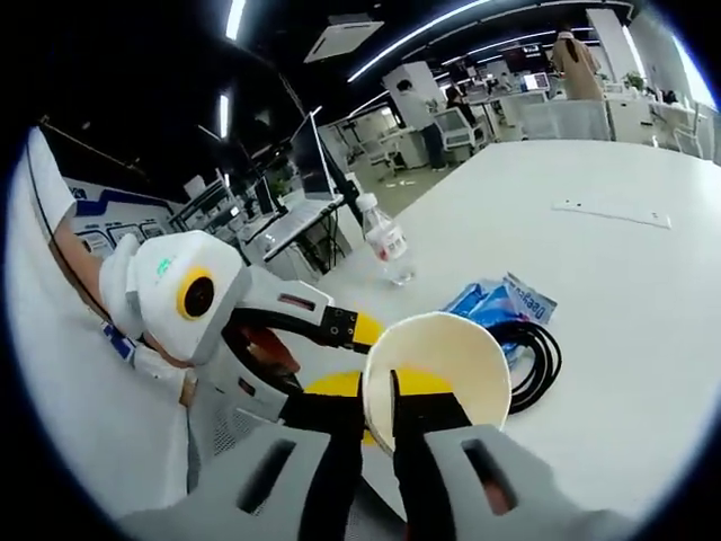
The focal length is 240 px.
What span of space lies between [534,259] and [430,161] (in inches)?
143.75

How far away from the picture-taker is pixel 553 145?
2.095ft

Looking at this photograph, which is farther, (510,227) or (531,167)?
(531,167)

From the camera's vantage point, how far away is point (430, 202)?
2.295 ft

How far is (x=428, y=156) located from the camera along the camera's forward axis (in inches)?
136.04

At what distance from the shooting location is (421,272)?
1.478 ft

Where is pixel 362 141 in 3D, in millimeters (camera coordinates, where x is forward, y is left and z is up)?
(5079, 209, 2880)

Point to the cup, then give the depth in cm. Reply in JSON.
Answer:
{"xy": [439, 355], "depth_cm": 12.7}

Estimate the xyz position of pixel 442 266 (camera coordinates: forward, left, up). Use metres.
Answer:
(0.434, -0.134, -0.005)

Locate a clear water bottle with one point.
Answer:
(385, 242)

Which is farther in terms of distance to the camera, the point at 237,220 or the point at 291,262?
the point at 237,220

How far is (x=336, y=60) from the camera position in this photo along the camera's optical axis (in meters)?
3.281

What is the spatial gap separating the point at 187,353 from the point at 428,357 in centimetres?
13.6

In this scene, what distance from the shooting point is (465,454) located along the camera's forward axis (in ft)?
0.142

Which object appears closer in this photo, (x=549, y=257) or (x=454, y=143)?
(x=549, y=257)

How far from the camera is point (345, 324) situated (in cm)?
14.9

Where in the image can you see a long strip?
(608, 212)

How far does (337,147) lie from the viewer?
17.159ft

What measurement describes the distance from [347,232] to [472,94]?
114.34 inches

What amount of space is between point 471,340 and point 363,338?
6.7 cm

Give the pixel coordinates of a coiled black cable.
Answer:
(539, 363)
